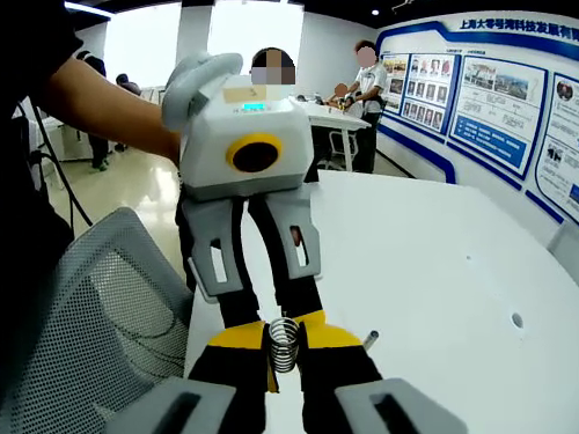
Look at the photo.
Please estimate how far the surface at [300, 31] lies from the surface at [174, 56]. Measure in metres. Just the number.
2.39
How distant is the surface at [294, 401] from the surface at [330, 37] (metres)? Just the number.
5.07
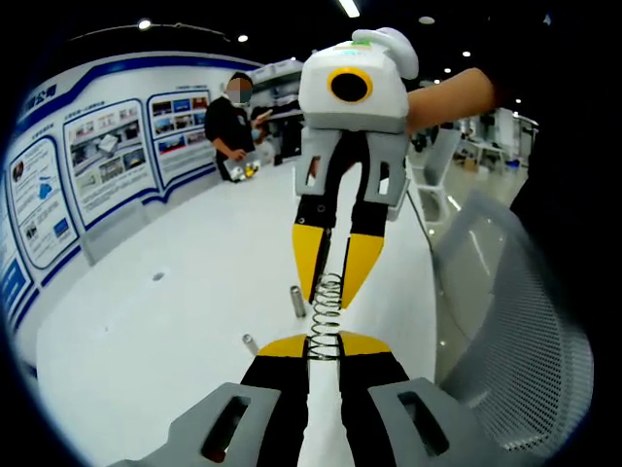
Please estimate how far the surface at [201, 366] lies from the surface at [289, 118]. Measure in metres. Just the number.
2.64
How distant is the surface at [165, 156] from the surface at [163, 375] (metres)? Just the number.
2.41
